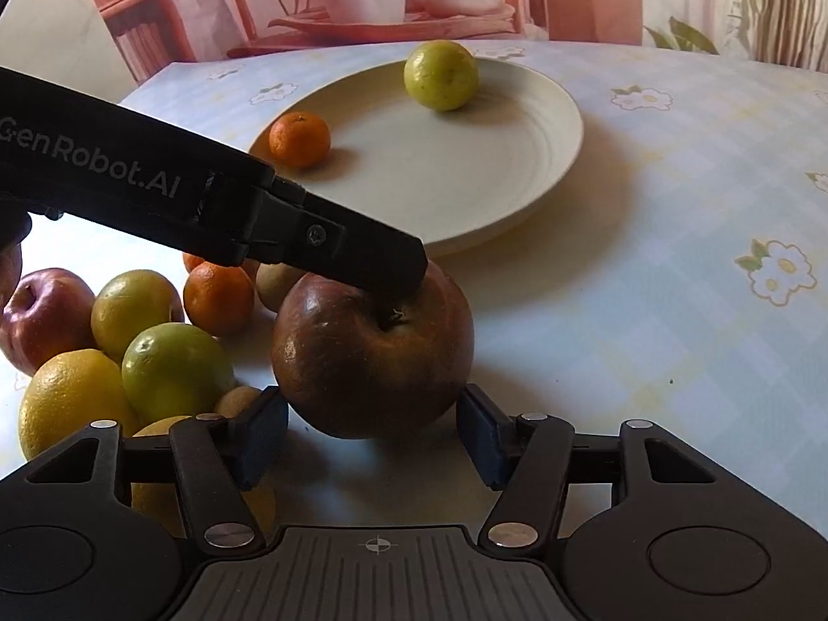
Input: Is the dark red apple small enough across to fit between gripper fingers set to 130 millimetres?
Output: Yes.
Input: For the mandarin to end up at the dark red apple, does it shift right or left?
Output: Right.
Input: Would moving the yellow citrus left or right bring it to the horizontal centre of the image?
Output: Right.
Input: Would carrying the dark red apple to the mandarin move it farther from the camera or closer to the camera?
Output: Farther.
